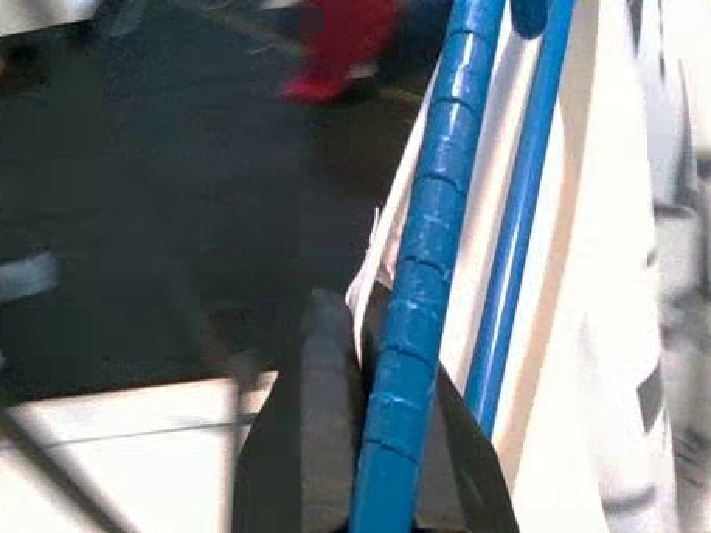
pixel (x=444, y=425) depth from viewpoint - 7 centimetres
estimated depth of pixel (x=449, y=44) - 8 centimetres
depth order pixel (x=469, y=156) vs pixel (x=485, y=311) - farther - Pixel (x=485, y=311)
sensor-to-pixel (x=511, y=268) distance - 12 centimetres
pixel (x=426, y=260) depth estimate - 7 centimetres
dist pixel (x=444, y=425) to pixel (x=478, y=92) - 4 centimetres
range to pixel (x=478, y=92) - 8 centimetres
